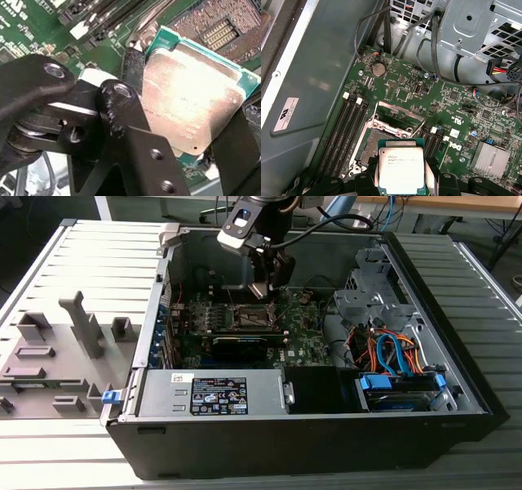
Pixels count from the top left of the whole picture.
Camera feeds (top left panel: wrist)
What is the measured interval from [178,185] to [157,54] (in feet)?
0.225

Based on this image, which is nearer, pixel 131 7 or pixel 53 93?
pixel 53 93

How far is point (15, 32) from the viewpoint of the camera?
0.805 ft

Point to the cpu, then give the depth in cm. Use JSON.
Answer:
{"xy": [194, 90], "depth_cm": 14.5}

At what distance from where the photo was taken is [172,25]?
22.8cm

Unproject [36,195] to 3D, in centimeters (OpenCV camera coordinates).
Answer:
(-7.9, 8.3, 31.9)

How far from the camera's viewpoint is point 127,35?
0.237 m

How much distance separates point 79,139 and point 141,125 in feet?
0.080

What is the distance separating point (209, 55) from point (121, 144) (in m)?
0.067

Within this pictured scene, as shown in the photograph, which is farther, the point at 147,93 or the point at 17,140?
the point at 147,93

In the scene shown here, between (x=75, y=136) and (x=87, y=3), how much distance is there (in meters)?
0.128

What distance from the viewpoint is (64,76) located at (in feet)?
0.360

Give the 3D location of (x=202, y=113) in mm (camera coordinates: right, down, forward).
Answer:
(29, 6, 148)

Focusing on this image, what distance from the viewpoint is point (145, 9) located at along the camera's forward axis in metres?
0.226

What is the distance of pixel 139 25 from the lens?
0.231 metres

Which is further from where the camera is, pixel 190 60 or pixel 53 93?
pixel 190 60

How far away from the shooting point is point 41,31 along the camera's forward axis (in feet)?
0.797

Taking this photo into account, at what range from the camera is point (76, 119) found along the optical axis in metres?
0.113
